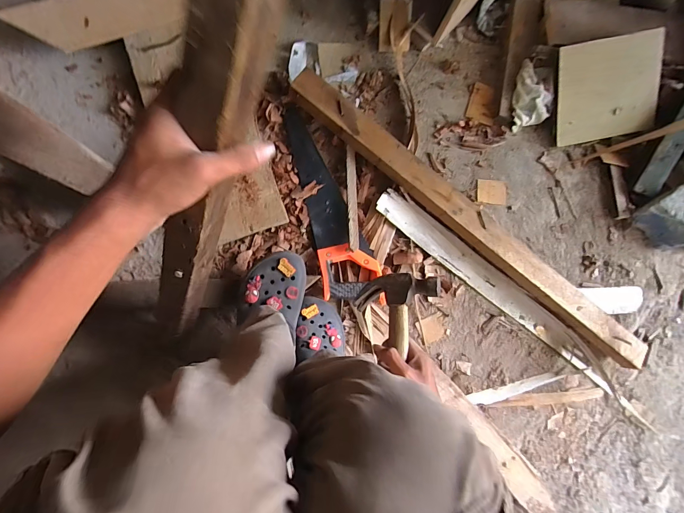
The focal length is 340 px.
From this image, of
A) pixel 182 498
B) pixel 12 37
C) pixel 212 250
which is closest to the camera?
pixel 182 498

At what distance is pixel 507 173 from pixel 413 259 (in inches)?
12.43

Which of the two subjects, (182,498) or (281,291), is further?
(281,291)

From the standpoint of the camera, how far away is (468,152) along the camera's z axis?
0.759 metres

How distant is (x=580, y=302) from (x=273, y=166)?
694 millimetres

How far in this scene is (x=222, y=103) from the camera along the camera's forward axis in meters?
0.231

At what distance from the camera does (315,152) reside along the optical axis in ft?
2.252

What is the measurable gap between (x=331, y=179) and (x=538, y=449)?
73.4cm

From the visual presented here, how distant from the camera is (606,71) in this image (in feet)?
2.372

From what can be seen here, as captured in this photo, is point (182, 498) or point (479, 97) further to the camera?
point (479, 97)

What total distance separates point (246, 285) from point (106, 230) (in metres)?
0.335

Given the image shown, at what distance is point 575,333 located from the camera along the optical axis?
0.715 metres

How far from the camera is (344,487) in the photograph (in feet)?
0.514

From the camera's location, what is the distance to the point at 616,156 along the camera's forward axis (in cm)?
76.3

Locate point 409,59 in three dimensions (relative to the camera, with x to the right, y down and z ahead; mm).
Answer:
(151, -443, 761)

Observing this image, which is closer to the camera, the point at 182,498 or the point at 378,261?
the point at 182,498

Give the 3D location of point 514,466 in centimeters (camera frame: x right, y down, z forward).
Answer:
(35.5, 43.2, 69.7)

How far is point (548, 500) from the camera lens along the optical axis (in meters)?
0.739

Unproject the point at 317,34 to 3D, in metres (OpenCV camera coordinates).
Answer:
(-0.052, -0.481, 0.733)

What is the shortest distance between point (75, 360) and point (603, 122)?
1208 mm

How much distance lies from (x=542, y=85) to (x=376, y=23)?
0.386 metres

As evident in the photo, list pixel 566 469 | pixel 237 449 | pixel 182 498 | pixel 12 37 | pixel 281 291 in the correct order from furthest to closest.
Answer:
1. pixel 566 469
2. pixel 12 37
3. pixel 281 291
4. pixel 237 449
5. pixel 182 498

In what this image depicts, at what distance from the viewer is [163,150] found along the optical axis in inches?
9.52
